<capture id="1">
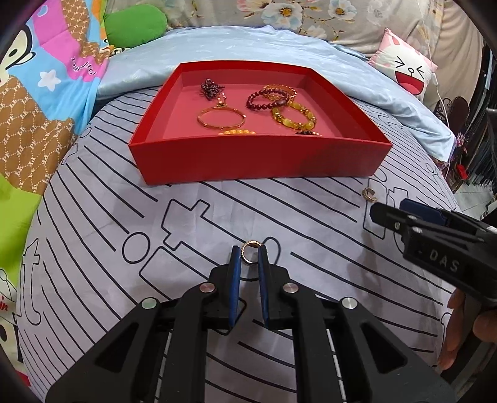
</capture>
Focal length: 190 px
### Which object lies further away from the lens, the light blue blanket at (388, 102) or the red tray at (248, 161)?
light blue blanket

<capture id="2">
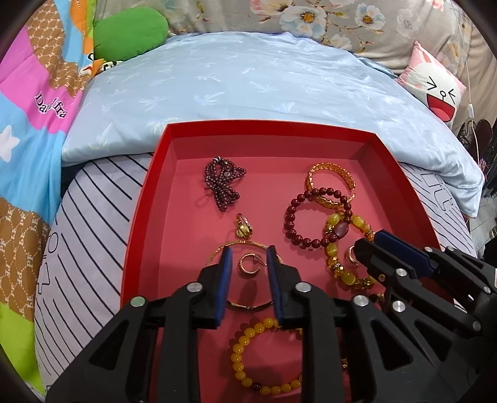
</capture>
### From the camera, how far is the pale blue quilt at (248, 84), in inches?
10.1

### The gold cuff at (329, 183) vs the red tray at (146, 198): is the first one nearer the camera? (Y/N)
N

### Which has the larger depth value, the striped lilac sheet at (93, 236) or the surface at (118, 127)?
surface at (118, 127)

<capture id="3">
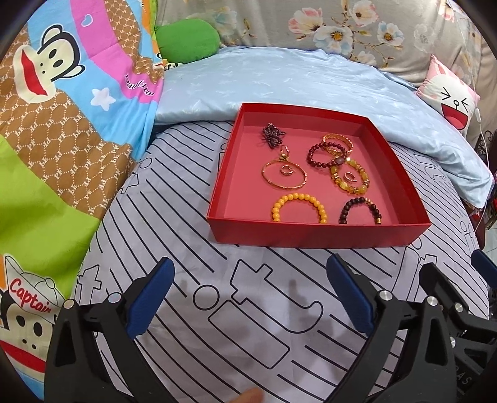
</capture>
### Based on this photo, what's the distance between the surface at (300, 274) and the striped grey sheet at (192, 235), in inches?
4.7

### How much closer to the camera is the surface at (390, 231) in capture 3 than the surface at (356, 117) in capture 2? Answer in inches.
3.2

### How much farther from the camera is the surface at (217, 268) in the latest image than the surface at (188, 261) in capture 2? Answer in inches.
1.5

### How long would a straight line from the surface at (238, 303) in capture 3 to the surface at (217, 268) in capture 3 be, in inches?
1.6

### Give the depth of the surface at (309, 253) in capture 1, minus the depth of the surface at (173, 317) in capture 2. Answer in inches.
3.1

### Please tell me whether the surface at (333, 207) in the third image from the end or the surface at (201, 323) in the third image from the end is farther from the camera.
surface at (333, 207) in the third image from the end

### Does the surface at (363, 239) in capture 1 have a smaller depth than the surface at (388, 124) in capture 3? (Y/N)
Y

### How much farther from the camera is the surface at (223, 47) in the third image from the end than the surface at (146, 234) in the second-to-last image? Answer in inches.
10.2

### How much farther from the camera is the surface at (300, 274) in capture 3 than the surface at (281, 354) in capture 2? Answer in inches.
2.7

